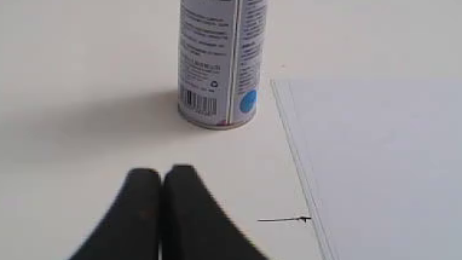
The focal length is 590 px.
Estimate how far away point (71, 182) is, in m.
0.386
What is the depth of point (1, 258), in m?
0.334
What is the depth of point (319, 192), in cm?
37.7
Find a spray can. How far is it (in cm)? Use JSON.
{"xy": [223, 29], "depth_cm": 38.4}
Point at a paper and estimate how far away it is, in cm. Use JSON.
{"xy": [432, 180], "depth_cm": 38.6}
